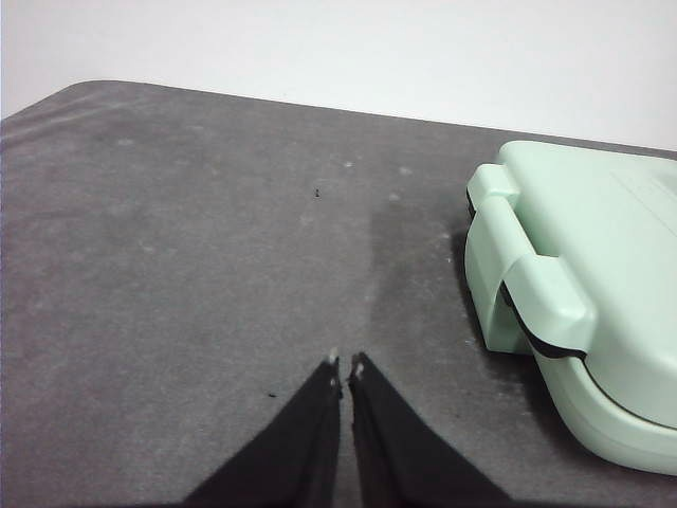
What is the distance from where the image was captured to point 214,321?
29.7 centimetres

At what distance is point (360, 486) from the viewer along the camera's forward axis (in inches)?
8.65

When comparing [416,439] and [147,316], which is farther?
[147,316]

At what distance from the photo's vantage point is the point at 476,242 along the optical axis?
326 mm

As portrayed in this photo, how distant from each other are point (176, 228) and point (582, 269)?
0.288 meters

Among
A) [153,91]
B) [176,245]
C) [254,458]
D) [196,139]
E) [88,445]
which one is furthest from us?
[153,91]

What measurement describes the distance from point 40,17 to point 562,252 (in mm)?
708

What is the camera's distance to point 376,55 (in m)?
0.651

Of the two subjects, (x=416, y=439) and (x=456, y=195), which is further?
(x=456, y=195)

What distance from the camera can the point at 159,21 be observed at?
2.071 feet

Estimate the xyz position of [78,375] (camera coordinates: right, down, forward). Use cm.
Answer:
(-14.0, 6.3, 25.2)

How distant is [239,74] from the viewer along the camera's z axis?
2.191 feet

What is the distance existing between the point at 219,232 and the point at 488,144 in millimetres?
405

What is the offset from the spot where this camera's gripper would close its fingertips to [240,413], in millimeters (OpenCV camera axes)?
(-55, 51, 122)

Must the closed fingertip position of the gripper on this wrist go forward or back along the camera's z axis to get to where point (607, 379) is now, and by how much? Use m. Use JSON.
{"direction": "forward", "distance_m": 0.084}

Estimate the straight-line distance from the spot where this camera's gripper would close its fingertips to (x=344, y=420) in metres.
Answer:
0.139

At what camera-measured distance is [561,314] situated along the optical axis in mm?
220

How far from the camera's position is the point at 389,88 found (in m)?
0.676

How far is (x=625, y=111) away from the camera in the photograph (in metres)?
0.691

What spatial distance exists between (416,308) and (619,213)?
0.137 m

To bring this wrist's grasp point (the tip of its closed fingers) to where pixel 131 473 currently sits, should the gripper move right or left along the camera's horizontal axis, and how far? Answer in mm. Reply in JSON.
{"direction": "left", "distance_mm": 95}

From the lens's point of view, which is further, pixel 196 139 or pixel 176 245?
pixel 196 139

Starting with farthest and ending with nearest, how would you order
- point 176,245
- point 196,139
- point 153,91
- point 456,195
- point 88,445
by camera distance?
point 153,91, point 196,139, point 456,195, point 176,245, point 88,445

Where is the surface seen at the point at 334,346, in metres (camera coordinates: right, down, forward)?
(-0.007, 0.056, 0.292)

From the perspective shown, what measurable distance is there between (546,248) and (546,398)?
0.284 ft

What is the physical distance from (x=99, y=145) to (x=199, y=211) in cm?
16.9

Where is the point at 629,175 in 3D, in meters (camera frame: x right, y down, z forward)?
(0.202, -0.057, 0.345)
